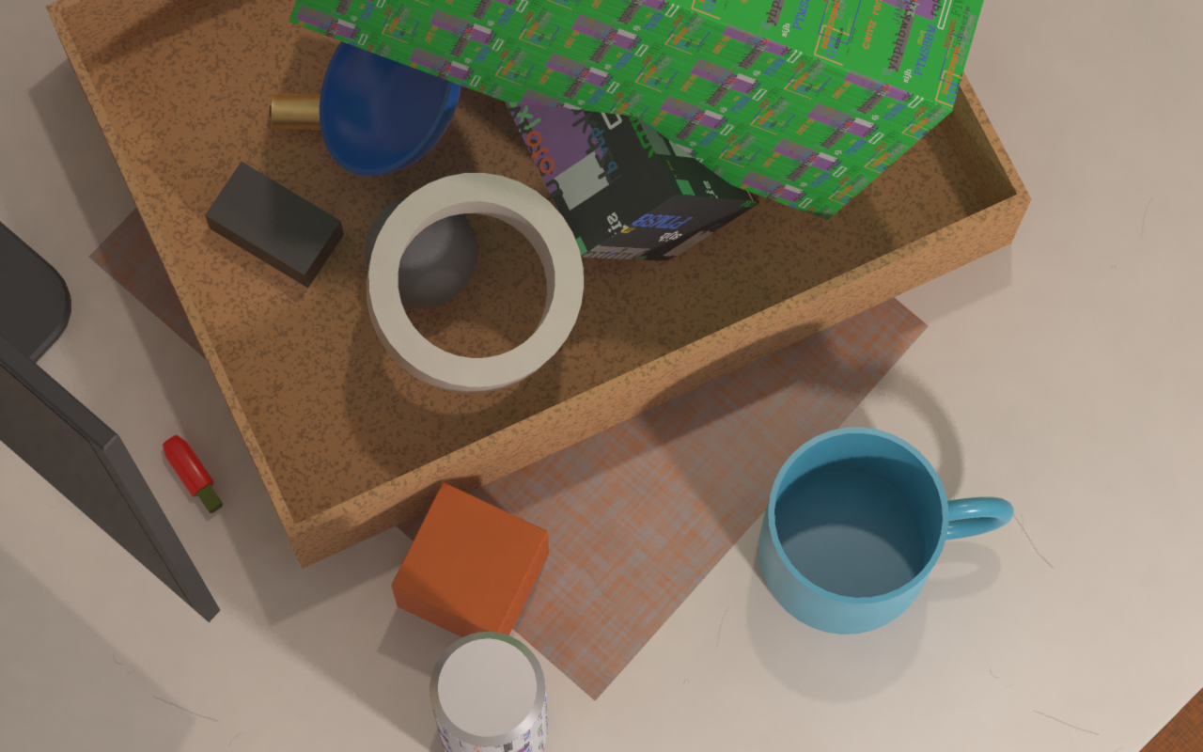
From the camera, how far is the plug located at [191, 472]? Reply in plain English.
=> 1.62 m or so.
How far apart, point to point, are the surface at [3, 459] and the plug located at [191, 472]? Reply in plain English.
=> It comes to 0.10 m.
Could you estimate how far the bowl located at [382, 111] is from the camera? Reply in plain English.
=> I'd say 1.65 m.
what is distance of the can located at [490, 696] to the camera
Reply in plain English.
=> Depth: 1.47 m.
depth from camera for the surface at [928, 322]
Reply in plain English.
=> Approximately 1.65 m.
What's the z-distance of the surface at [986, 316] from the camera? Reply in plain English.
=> 1.65 m.
